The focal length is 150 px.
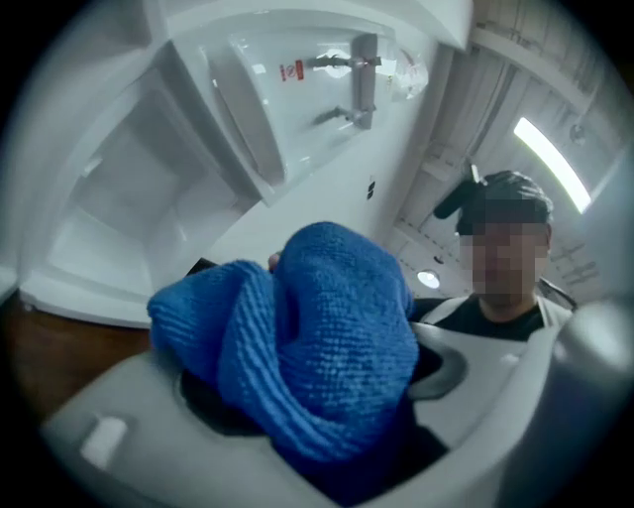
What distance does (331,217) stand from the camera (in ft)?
3.754

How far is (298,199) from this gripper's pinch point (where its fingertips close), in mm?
730

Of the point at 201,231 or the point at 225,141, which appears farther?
the point at 201,231

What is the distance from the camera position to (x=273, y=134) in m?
0.155

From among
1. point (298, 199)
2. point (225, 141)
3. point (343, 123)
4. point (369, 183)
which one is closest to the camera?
point (225, 141)

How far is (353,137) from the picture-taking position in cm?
31.4

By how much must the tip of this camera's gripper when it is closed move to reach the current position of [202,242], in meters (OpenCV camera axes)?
(-0.239, -0.074, 0.137)

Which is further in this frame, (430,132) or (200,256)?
(430,132)

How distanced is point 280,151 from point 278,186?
0.076 meters

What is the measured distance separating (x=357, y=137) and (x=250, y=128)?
29.0 cm

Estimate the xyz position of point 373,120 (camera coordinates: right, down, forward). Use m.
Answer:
(0.136, -0.341, 0.298)

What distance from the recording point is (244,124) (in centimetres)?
13.4

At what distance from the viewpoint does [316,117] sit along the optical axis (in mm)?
234

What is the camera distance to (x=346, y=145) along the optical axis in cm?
31.6

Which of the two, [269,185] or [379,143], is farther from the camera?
[379,143]

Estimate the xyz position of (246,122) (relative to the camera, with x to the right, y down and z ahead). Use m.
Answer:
(-0.088, -0.154, 0.132)

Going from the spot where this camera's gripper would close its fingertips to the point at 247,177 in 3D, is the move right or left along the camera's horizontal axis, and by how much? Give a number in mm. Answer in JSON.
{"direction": "left", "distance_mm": 125}

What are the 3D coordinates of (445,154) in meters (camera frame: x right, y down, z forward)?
(1.810, -1.439, 1.560)

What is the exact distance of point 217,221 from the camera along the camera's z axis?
9.86 inches

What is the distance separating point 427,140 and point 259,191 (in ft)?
8.489

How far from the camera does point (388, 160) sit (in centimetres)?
122.2

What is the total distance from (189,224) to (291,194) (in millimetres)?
532

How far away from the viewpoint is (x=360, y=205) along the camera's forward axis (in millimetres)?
1409

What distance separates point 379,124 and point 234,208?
43.7 cm

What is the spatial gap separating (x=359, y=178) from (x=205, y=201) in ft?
3.591

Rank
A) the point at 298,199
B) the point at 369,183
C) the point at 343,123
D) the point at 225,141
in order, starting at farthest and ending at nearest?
the point at 369,183 → the point at 298,199 → the point at 343,123 → the point at 225,141
